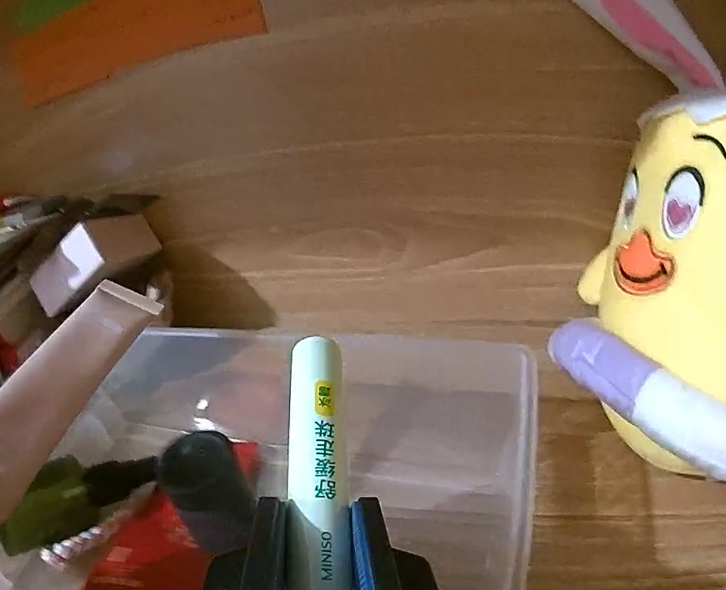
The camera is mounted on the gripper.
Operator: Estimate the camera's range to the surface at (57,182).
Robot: The depth is 35 centimetres.
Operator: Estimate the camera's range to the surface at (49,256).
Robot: The depth is 29 centimetres.
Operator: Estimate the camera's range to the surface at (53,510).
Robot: The depth is 19 centimetres.
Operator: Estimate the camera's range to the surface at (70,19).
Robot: The depth is 28 centimetres.
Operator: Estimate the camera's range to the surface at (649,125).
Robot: The depth is 20 centimetres.
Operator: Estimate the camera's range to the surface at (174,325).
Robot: The depth is 39 centimetres.
